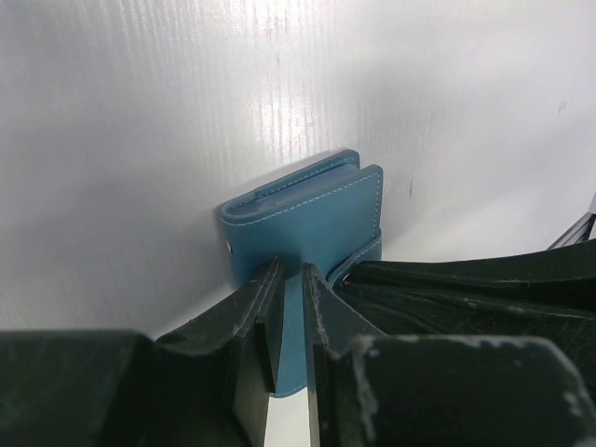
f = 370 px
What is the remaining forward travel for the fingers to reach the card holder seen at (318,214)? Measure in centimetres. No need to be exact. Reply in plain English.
In the pointing direction, the distance still to close between the jaws and the card holder seen at (318,214) is 2 cm.

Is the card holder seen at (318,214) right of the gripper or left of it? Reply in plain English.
For alignment with the card holder seen at (318,214), the direction of travel is right.

